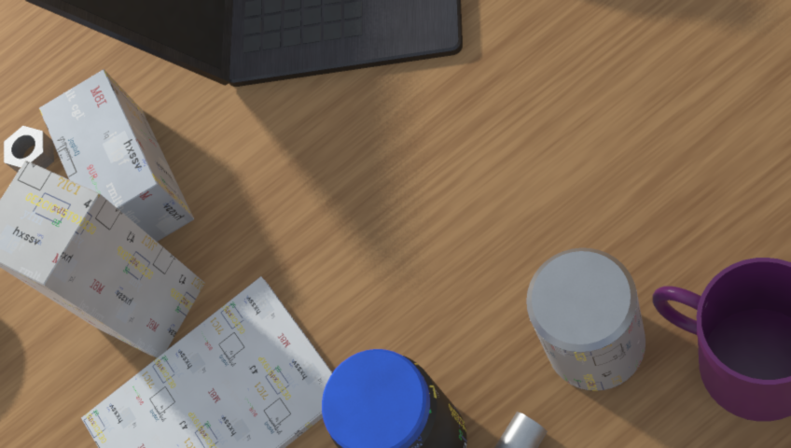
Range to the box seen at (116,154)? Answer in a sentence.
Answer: The distance between the lens and the box seen at (116,154) is 96.2 centimeters.
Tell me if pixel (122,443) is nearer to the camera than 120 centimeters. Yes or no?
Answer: yes
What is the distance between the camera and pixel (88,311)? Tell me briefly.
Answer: Judging by eye, pixel (88,311) is 85.1 centimeters from the camera.
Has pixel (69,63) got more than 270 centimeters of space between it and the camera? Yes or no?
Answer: no
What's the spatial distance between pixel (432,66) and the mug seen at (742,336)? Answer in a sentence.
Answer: The distance separating pixel (432,66) and the mug seen at (742,336) is roughly 34.9 centimeters.
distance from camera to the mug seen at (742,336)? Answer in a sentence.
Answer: From the lens, the mug seen at (742,336) is about 84.9 centimeters away.
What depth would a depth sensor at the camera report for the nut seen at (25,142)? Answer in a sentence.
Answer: The camera is separated from the nut seen at (25,142) by 107.5 centimeters.
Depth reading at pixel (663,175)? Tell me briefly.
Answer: The scene depth at pixel (663,175) is 91.6 centimeters.
